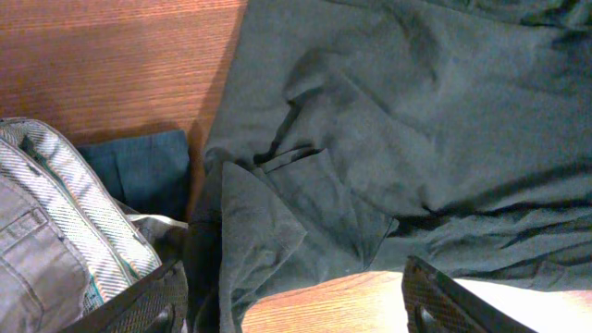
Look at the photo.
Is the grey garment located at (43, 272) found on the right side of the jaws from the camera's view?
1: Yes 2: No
2
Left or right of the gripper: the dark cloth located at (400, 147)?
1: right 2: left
1
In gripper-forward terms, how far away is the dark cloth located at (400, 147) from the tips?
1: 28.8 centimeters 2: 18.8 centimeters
2
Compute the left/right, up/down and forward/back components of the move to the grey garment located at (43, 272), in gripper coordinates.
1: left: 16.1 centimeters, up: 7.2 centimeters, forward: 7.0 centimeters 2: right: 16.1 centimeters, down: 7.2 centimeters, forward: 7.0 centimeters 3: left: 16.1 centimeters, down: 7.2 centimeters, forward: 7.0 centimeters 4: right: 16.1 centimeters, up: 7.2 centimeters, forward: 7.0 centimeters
3
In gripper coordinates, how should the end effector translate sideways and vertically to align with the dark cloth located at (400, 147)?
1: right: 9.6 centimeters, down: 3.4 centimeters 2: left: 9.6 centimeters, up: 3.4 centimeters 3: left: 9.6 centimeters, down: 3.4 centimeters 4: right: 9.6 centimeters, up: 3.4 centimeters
1
